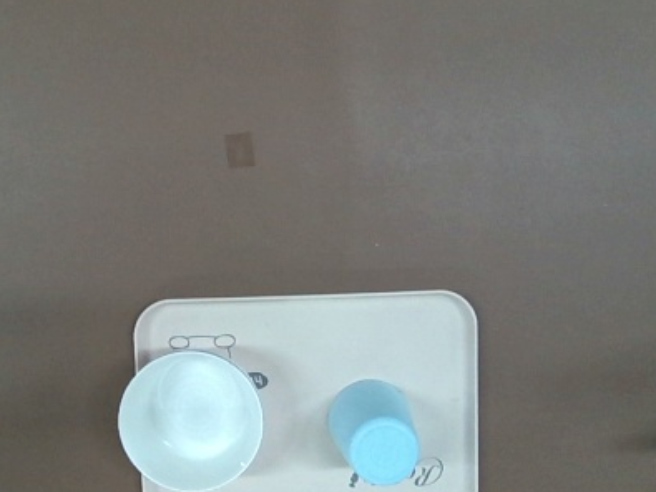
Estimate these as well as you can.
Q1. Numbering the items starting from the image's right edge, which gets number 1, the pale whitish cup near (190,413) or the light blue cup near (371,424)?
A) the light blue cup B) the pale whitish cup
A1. A)

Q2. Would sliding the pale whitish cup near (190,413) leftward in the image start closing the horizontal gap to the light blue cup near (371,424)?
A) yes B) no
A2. B)

